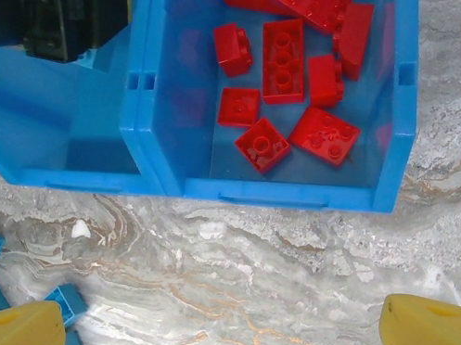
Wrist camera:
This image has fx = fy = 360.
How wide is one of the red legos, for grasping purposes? 3.2 cm
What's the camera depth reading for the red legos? 29.3 cm
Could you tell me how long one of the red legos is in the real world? 6.6 cm
